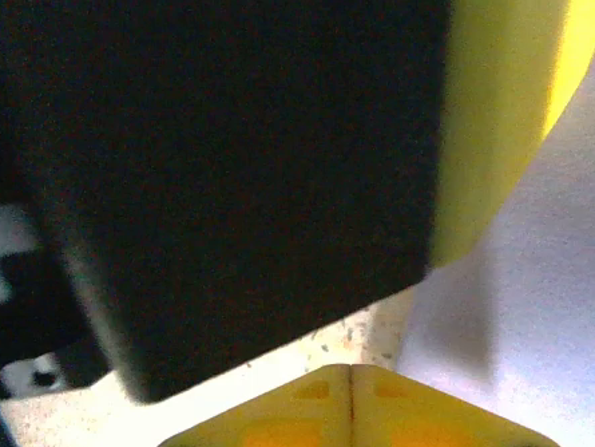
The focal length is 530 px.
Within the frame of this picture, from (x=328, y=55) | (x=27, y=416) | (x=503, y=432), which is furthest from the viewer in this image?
(x=27, y=416)

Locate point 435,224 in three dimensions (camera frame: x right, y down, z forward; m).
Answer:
(0.013, 0.000, 0.048)

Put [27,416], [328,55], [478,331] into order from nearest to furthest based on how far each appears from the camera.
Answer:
1. [328,55]
2. [478,331]
3. [27,416]

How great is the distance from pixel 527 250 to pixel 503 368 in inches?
0.82

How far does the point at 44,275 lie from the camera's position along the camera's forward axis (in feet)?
0.17

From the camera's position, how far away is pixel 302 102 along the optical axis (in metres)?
0.04

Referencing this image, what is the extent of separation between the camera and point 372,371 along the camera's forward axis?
8.7 cm

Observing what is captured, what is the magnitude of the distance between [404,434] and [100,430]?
0.613 ft

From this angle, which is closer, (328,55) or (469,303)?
(328,55)

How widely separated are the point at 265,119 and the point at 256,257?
12mm

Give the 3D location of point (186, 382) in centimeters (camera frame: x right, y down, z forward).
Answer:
(-1.1, 1.5, 5.2)

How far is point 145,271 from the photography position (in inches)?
1.72

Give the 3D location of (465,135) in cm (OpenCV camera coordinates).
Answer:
(1.4, -0.7, 4.1)

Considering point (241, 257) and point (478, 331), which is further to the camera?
point (478, 331)

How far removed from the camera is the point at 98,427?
22.4 cm

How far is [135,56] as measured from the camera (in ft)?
0.11

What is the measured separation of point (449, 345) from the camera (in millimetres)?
92

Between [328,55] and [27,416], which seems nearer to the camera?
[328,55]

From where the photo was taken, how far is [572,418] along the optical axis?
7.8 centimetres

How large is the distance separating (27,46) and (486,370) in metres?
0.08

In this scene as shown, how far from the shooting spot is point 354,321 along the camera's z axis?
10.8cm
